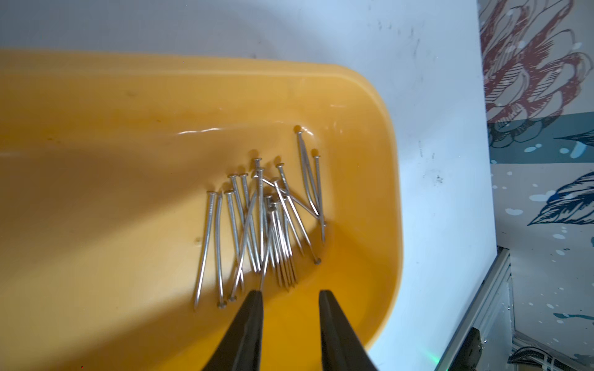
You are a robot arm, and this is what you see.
I need to center on the nail located at (211, 194). Shift left or right?
A: right
B: left
B
What is the projected distance from the fingertips to the nail located at (211, 194) along the approach direction?
A: 12.3 cm
B: 5.7 cm
C: 58.5 cm
D: 26.9 cm
B
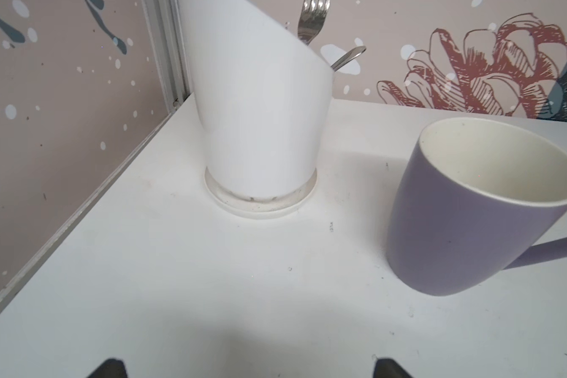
I need to center on the lilac mug. Shift left or right?
A: left
B: right
B
What is the projected distance from the fingertips to the lilac mug along the approach direction?
A: 42.3 cm
B: 13.1 cm
C: 7.3 cm
D: 23.6 cm
C
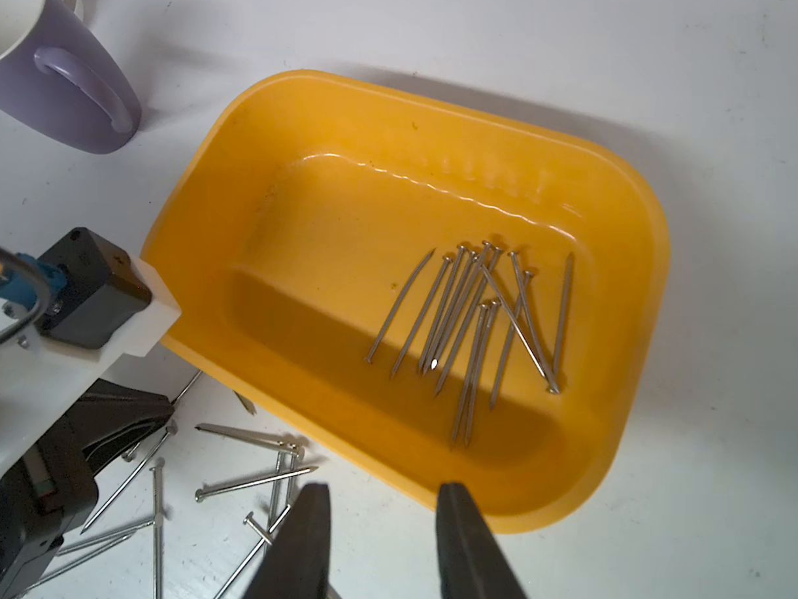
I need to center on the nail located at (432, 248). Shift left or right?
A: right
B: left
A
What is the projected distance from the fingertips to the nail located at (432, 248) along the approach direction?
A: 30.1 cm
B: 18.0 cm
B
